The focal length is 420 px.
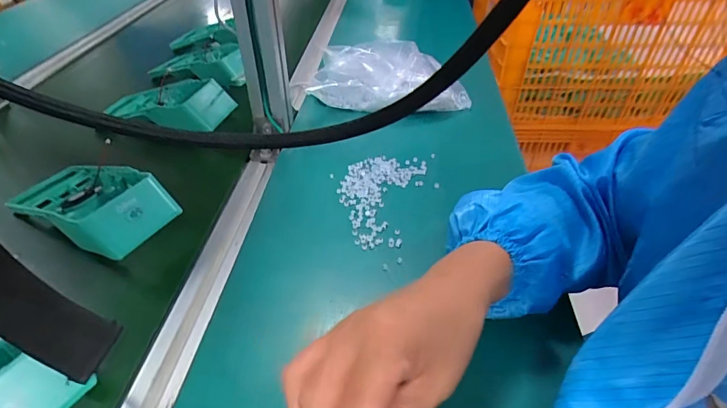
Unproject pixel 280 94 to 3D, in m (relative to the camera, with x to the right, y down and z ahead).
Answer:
(-0.100, -0.133, 0.505)

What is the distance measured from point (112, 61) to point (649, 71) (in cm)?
170.8

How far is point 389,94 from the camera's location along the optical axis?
0.572 m

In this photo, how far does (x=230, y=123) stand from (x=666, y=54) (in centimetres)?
112.0

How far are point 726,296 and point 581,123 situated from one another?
1.153 metres

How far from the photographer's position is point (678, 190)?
0.809 ft

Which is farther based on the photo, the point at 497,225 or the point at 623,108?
the point at 623,108

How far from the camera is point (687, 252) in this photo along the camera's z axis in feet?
0.663

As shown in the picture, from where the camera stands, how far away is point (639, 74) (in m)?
1.112

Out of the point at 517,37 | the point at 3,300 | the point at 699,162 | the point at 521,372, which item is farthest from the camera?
the point at 517,37

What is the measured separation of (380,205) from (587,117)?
1.004 metres

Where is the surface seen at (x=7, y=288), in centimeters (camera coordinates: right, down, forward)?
(-13.3, 3.2, 15.6)

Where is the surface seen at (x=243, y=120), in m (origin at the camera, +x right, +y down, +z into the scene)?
(-0.174, -0.121, 0.603)

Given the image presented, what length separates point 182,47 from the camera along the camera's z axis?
2.635 feet

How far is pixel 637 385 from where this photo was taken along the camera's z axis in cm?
20.6

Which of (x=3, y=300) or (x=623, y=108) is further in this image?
(x=623, y=108)

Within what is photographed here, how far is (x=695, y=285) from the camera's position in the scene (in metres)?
0.199

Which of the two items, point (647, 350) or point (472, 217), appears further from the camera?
point (472, 217)

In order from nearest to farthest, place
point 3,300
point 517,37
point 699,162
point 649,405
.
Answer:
point 3,300, point 649,405, point 699,162, point 517,37

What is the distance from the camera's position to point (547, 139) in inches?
49.03

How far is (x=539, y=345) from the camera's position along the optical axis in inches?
12.87

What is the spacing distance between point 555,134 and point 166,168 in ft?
3.609

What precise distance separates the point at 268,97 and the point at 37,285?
37.0 cm
